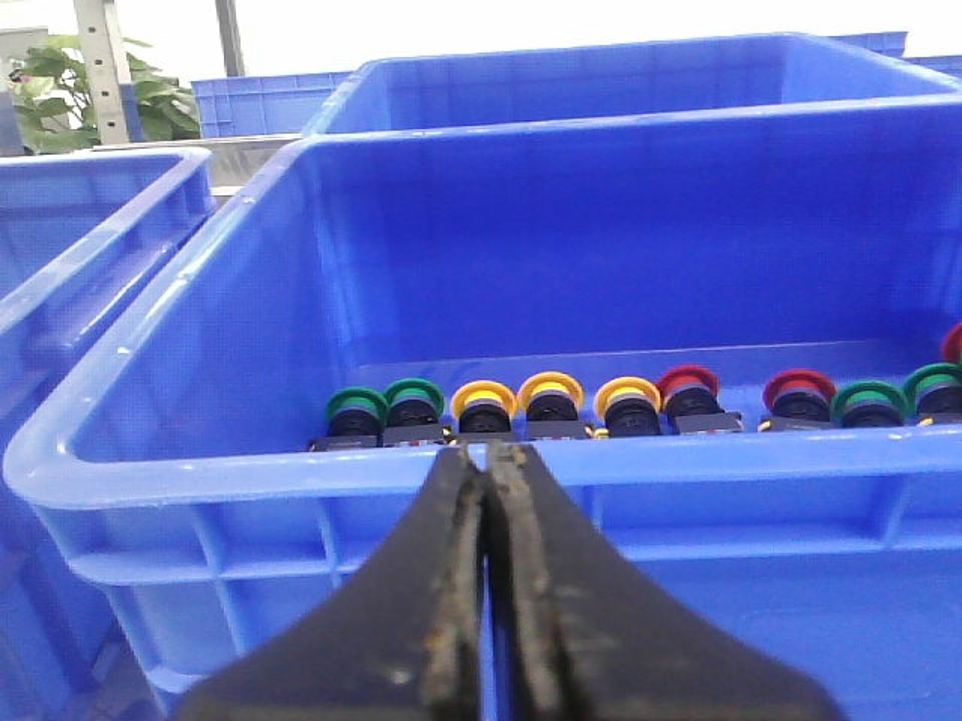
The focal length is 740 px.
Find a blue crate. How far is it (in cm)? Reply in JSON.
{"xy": [456, 90], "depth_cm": 73.9}
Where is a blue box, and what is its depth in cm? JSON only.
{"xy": [767, 241], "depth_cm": 47.1}
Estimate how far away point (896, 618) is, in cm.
20.1
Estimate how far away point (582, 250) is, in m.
0.471
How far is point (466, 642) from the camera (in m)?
0.072
